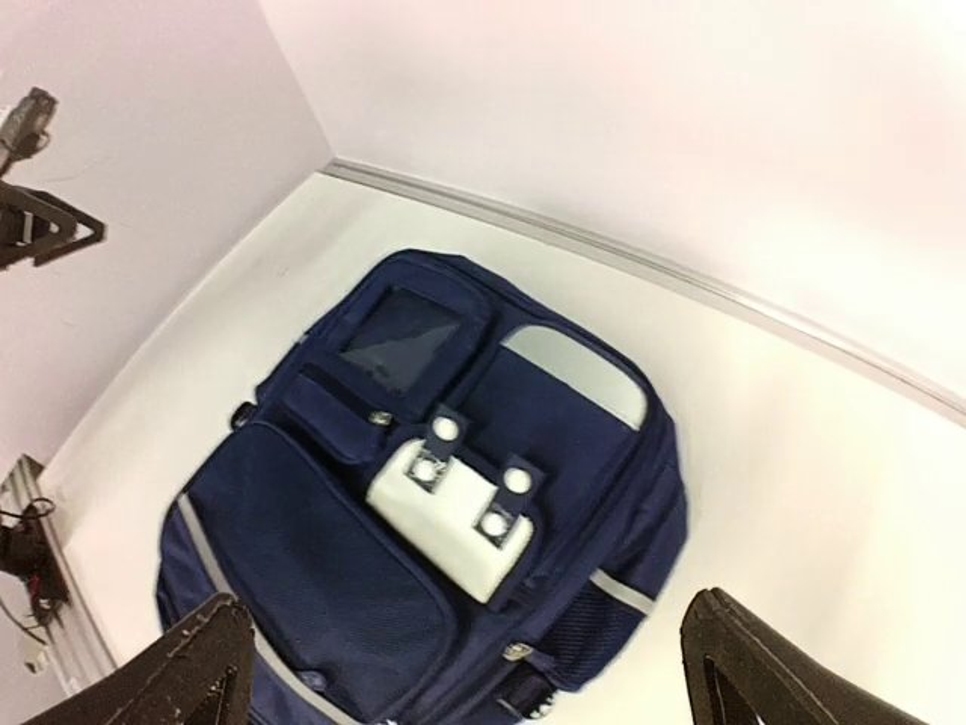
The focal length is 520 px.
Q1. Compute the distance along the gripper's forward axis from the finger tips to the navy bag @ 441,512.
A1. 18.6 centimetres

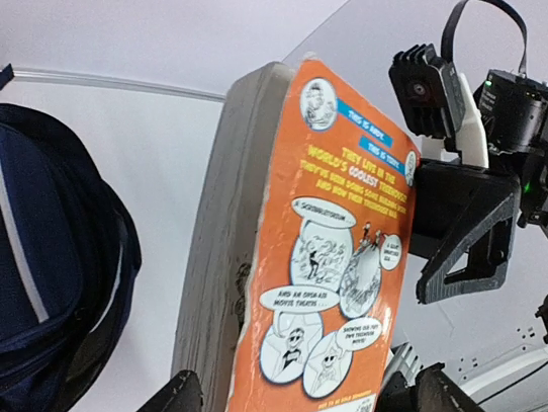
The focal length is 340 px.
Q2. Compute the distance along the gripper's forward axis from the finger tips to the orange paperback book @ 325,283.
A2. 6.3 centimetres

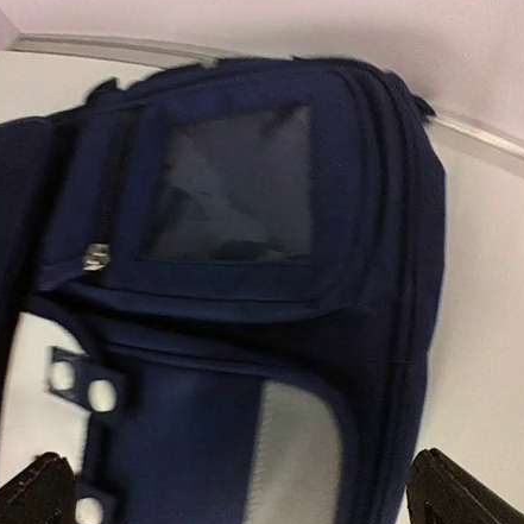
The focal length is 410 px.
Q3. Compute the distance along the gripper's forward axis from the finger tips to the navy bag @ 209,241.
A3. 11.4 centimetres

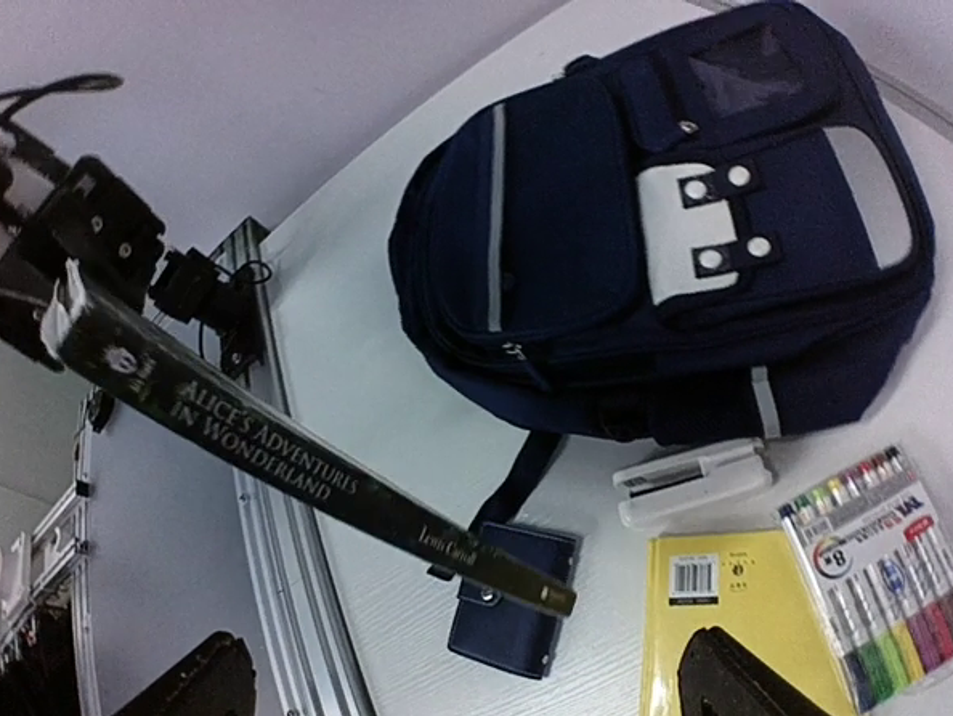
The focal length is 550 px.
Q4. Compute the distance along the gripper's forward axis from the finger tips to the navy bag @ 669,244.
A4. 29.1 centimetres

